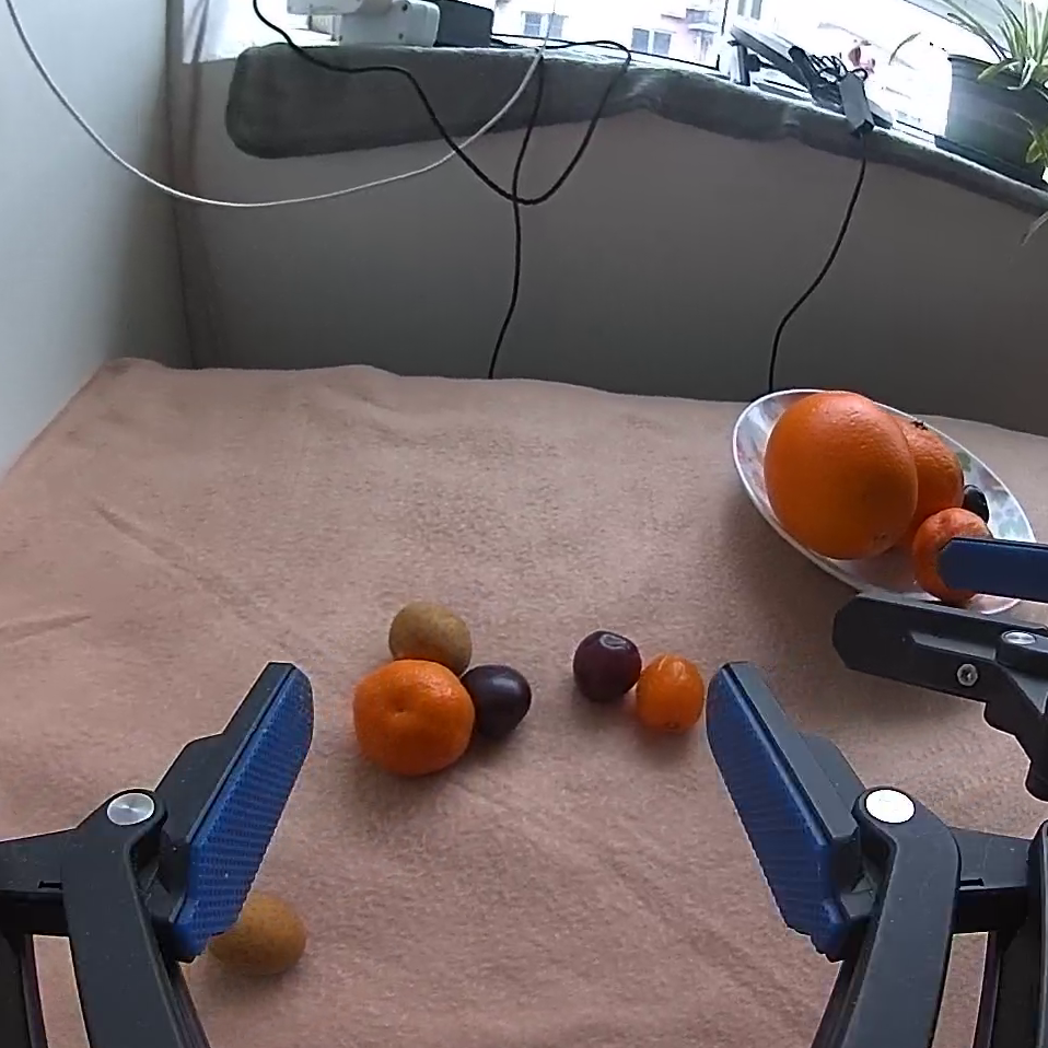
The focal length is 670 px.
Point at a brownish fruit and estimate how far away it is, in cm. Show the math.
Position in the image: (428, 636)
Opposite edges: (391, 625), (471, 646)
Span in the image = √((471 − 391)² + (646 − 625)²) = 83 px
True span ≈ 2.9 cm
Distance = focal length × true span / span in the image = 670 × 2.9 / 83 = 23.4 cm
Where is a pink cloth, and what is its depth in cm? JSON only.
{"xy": [327, 513], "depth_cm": 29.3}
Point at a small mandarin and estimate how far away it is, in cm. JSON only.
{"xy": [668, 690], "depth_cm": 21.5}
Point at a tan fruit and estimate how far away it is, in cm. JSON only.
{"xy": [262, 936], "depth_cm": 13.5}
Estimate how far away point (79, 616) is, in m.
0.23
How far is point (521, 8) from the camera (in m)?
1.00
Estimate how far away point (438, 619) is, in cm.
22.7
